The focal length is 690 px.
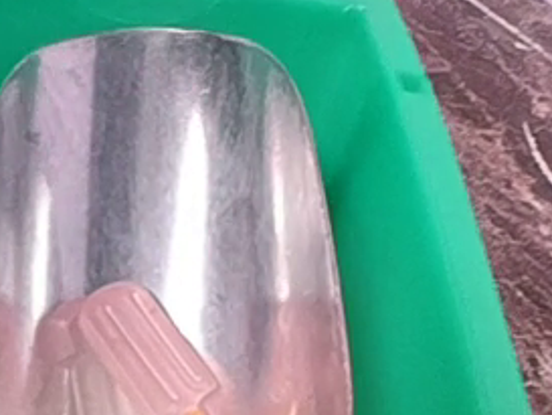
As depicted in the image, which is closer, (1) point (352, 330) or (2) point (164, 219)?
(2) point (164, 219)

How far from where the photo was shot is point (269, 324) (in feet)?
0.350

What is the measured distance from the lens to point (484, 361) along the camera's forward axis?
0.100m

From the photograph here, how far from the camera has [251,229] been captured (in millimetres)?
115

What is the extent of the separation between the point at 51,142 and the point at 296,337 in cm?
5.3

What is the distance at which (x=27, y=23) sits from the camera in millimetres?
145

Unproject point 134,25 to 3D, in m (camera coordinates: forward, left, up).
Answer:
(0.149, 0.030, 0.041)

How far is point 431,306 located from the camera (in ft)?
0.369

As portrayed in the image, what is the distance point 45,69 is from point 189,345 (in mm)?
58

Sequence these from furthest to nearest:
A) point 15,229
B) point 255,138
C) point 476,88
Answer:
1. point 476,88
2. point 255,138
3. point 15,229

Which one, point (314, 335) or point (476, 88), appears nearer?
point (314, 335)

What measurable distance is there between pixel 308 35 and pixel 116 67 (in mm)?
50

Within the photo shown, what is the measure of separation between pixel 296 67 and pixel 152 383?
0.297ft

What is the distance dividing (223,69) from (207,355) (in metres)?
0.056

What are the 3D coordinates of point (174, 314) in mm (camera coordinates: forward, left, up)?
(104, 15, -16)

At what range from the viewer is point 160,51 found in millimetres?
129

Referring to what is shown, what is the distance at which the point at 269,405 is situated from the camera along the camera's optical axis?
0.328 feet

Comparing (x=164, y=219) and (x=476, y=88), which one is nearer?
(x=164, y=219)

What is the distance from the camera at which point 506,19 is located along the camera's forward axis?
43.0 centimetres

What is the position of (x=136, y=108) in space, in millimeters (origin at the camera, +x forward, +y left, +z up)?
(123, 25, 18)

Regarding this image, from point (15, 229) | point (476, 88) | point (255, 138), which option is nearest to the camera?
point (15, 229)

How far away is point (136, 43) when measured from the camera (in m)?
0.129

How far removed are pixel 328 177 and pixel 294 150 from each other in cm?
4.1
